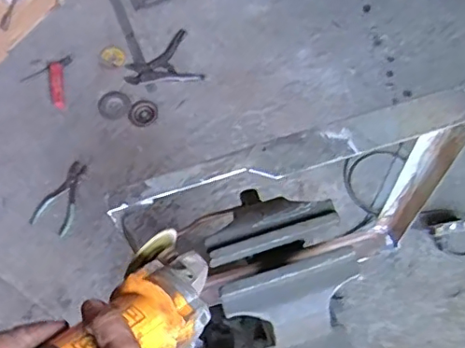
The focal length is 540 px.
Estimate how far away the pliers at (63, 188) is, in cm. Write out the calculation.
Edge pixels: (87, 166), (58, 233)
Actual size across the view ~ 18.9 cm
Size in pixels = sqrt((87 - 58)**2 + (233 - 166)**2) = 73 px
Depth = focal length * actual size / size in pixels = 540 * 18.9 / 73 = 139.8 cm
